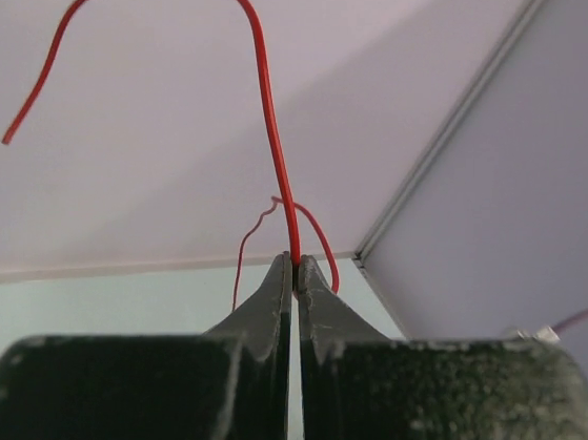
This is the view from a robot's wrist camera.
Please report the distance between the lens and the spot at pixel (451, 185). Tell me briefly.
Approximately 94.7cm.

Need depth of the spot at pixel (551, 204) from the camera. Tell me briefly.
Around 76.8cm.

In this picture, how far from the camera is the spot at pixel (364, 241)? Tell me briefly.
Looks like 113.4cm.

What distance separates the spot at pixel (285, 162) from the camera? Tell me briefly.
The spot at pixel (285, 162) sits about 79.4cm away.

